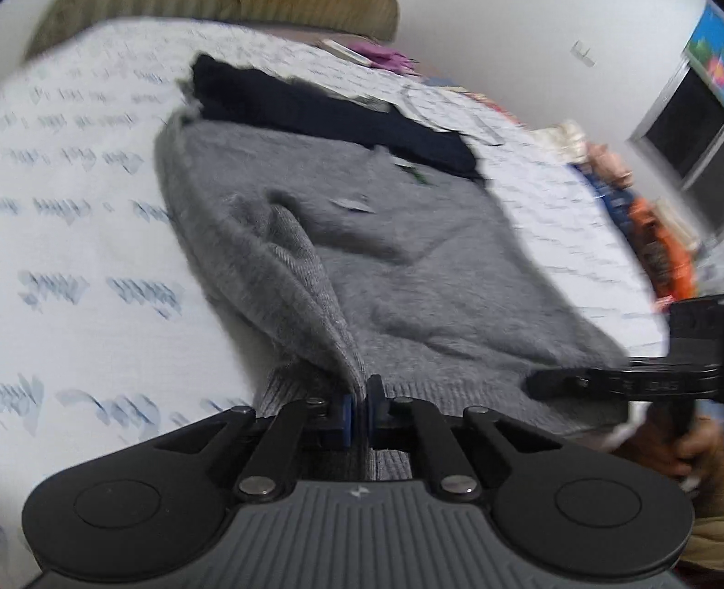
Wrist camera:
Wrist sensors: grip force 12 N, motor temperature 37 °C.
Operator: What distance separates the white bedsheet at (x=87, y=225) from the fuzzy grey sweater at (x=408, y=253), in mm?
Robot: 230 mm
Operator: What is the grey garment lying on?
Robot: The grey garment is lying on a white patterned bed cover.
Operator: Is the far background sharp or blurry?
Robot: Slightly blurry
Operator: What depth does the camera see the fuzzy grey sweater at (x=408, y=253) at, in mm?
Robot: 261 mm
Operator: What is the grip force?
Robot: 12 N
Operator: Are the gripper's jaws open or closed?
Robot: Closed on the fabric
Operator: I want to know how far the dark navy garment at (x=316, y=111) is from the camera. Measure in mm.
Robot: 350 mm
